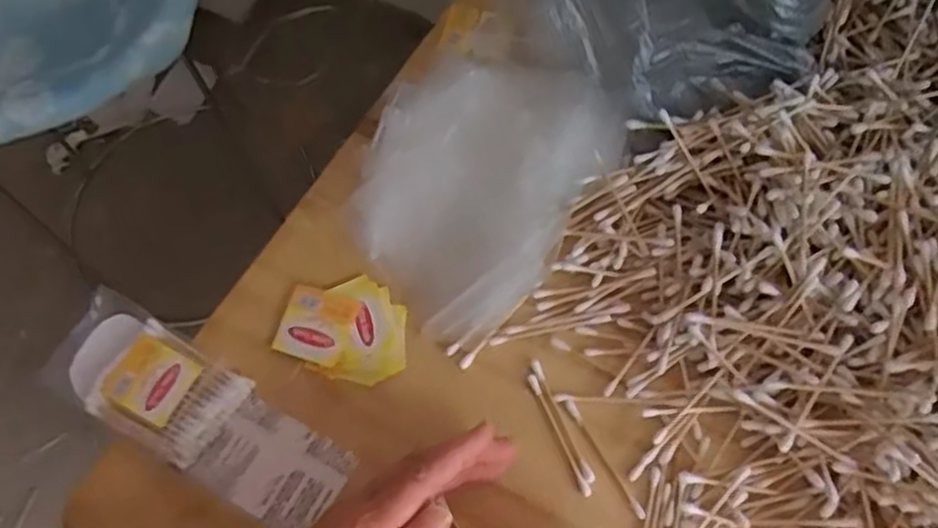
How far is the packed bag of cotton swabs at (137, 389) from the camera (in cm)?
44.2
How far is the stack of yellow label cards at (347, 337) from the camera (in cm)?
45.2
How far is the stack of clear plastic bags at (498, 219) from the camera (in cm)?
46.9
